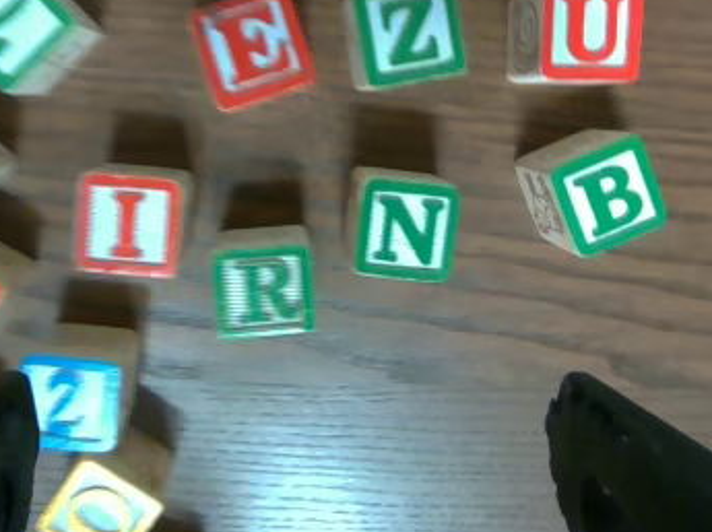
Query: How far does the hand need to go straight ahead to be even with the red-framed cube at <248, 31>? A rough figure will do.
Result: about 5in
Query: In the wrist view, how should the gripper be shifted to sit in line with the green-framed cube at <15, 23>? A rough figure will do.
Result: left by 3in and up by 1in
Query: quick one: wrist camera frame, up or down for the fingers to point at the red-framed cube at <248, 31>
Result: up
Query: From the wrist camera, does the red-framed cube at <248, 31> show up left or right of the gripper?
Result: left
Query: What's the along-axis gap between the gripper tips and the green-framed cube at <15, 23>? A rough figure will do.
Result: about 5in
